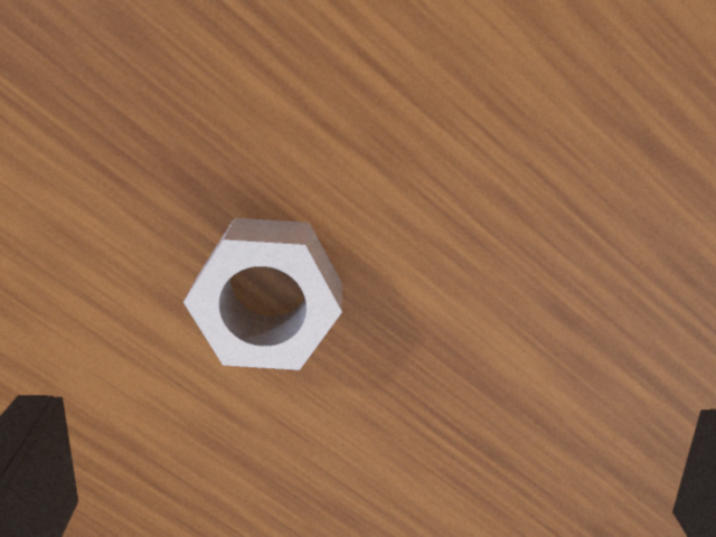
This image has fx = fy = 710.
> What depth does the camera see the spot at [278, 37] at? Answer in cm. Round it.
approx. 19 centimeters
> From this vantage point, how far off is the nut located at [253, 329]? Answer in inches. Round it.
approx. 8 inches
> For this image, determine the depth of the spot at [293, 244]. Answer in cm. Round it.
approx. 19 centimeters
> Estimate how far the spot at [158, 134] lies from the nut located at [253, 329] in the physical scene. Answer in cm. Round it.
approx. 6 centimeters
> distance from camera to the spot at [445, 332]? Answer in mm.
approx. 223 millimeters
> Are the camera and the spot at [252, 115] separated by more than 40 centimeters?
no
